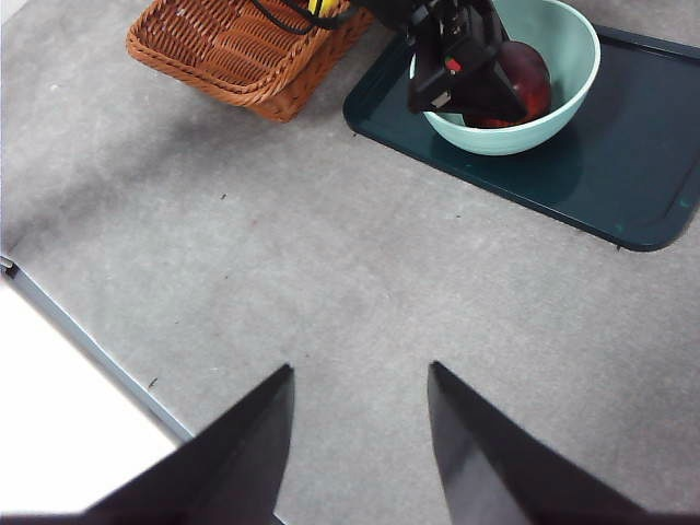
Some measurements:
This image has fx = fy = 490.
1. distance from camera to the bowl at 562,111?
(1) 31 mm (2) 66 mm (3) 139 mm (4) 295 mm
4
2. What distance separates point 24,396 from the camera?
(1) 170 mm (2) 254 mm (3) 381 mm
3
3. Depth to the plum at 528,72, please.
(1) 1151 mm (2) 602 mm (3) 164 mm (4) 314 mm
4
4. What's the distance between the bowl at 562,111 and the plum at 528,72?
(1) 24 mm (2) 39 mm
2
5. How far is point 351,357 from where the picture was taken?
(1) 644 mm (2) 326 mm
2
6. Is it point 677,436 or point 467,330 that's closer to the camera?
(1) point 677,436 (2) point 467,330
1
7. Distance from camera: which is greater, point 325,413 or point 388,209?
(1) point 388,209 (2) point 325,413
1
